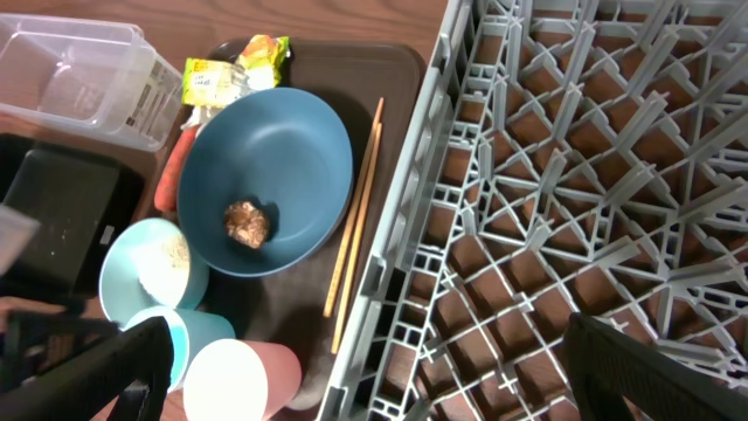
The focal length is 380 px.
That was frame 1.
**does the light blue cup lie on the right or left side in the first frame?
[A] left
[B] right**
A

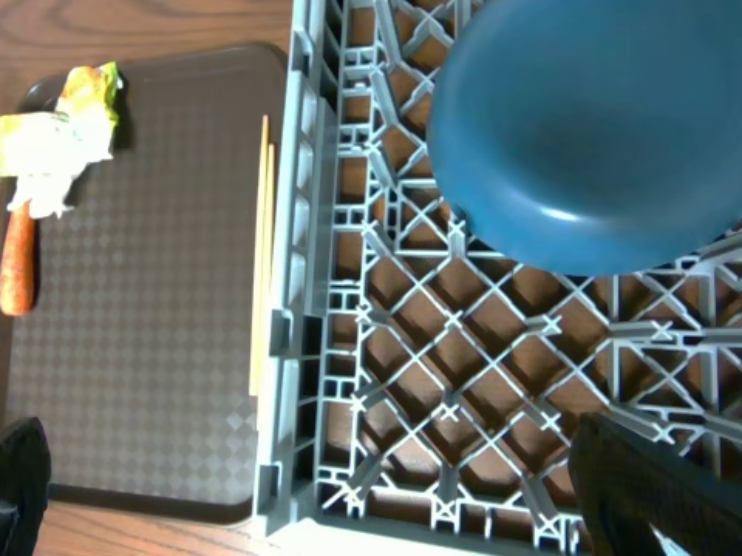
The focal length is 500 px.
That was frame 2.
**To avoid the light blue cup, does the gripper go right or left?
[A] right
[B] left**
B

